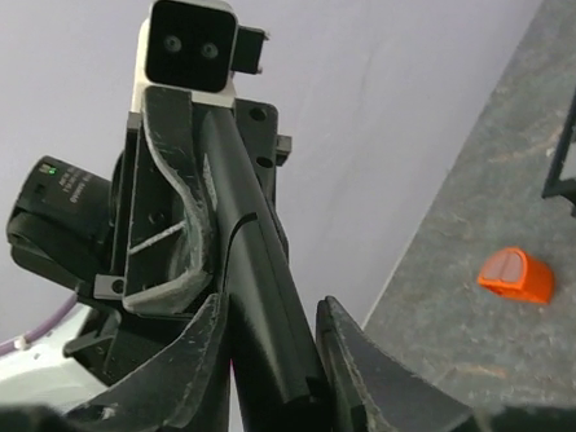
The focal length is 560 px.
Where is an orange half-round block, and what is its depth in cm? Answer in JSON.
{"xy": [518, 278], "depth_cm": 47.7}
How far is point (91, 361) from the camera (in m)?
0.371
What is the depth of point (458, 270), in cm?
62.0
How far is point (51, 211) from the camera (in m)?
0.302
